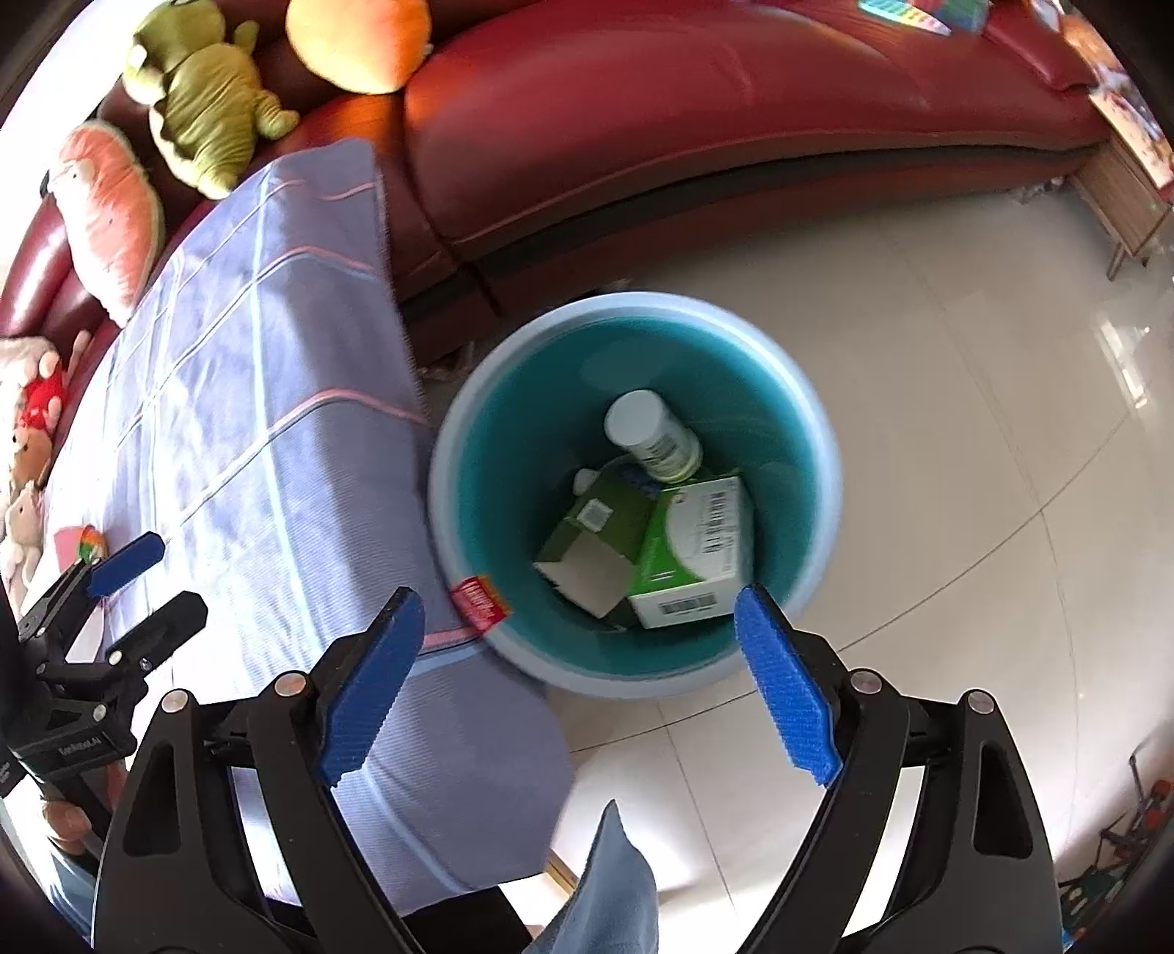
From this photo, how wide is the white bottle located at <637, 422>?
4.5 cm

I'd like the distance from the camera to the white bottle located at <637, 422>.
35.2 cm

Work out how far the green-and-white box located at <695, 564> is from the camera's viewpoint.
28.0 cm

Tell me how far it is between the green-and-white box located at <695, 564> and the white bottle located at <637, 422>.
12.6 cm

